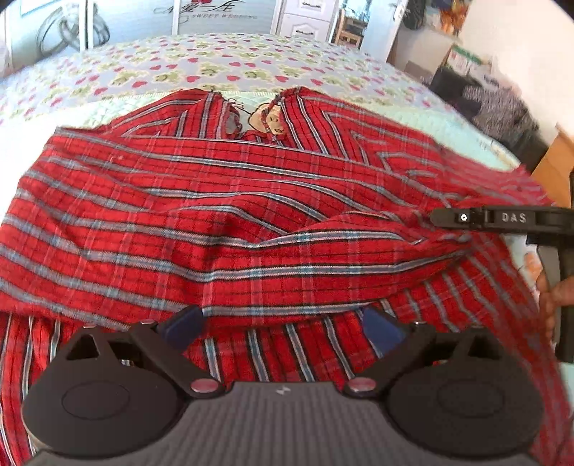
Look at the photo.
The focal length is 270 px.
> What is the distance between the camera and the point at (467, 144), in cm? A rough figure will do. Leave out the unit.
42
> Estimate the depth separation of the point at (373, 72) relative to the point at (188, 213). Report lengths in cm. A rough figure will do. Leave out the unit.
45
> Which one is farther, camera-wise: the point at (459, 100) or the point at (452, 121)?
point at (459, 100)
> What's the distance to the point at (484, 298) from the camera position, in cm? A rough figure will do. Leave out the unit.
19
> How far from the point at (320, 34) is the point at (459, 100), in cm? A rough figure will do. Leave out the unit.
103
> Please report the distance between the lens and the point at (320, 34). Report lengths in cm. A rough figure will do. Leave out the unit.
142
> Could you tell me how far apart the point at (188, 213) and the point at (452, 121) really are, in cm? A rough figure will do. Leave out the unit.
62
